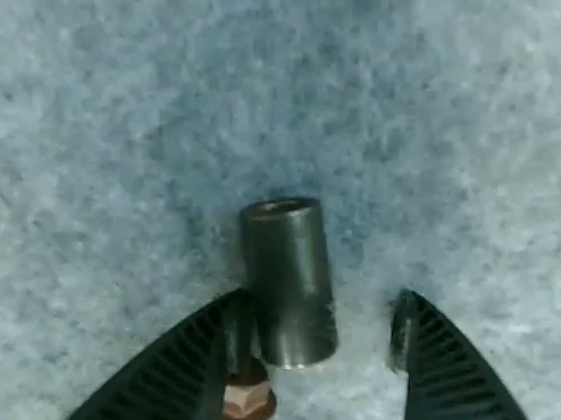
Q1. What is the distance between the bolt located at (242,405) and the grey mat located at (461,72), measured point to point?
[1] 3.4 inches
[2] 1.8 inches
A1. [1] 3.4 inches

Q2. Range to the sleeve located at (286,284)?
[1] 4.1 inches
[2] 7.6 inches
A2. [1] 4.1 inches

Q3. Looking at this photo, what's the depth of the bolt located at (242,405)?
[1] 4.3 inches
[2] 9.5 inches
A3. [1] 4.3 inches

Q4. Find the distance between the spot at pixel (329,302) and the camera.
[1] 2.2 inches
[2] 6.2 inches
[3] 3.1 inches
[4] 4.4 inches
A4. [4] 4.4 inches

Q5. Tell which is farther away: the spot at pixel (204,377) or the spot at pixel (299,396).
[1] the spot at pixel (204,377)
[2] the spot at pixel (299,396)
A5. [2] the spot at pixel (299,396)

